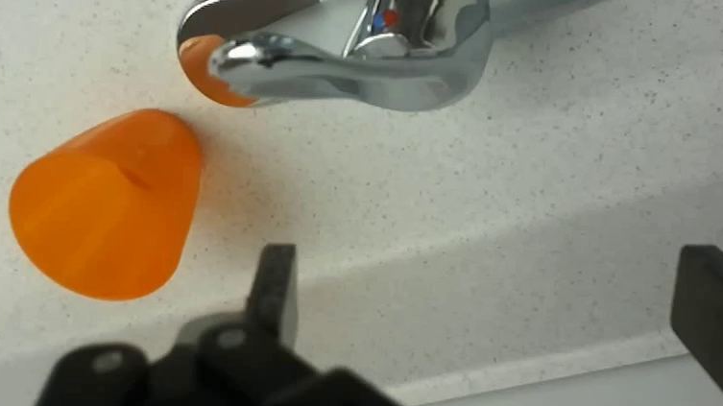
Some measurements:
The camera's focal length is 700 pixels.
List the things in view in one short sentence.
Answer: There is an orange cup and a chrome tap on a speckled white surface, with dark gripper parts at the edges.
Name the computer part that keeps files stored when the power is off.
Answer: The hard drive or SSD
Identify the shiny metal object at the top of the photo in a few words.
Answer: A tap
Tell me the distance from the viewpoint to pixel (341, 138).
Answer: ~358mm
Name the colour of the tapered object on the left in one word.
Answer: Orange
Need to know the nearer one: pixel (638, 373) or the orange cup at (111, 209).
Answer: Pixel (638, 373)
